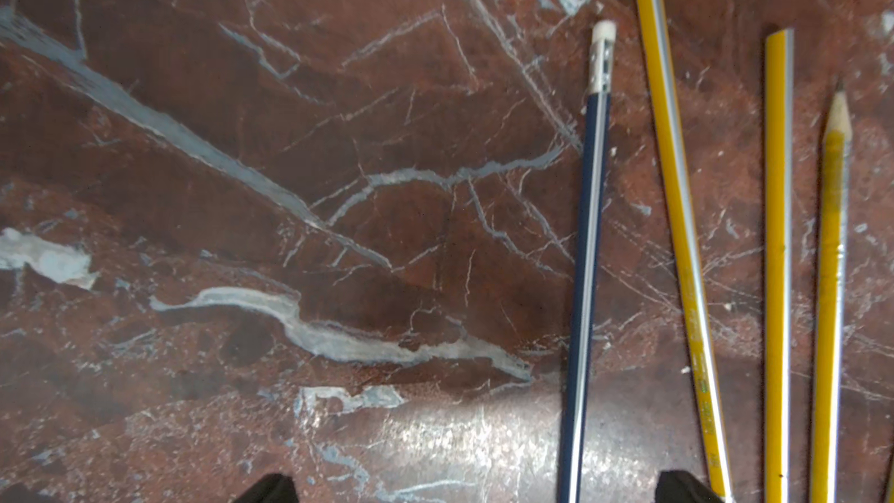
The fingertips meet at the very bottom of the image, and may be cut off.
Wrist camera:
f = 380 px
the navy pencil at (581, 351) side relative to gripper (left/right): Right.
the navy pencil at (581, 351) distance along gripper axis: 4.3 cm.
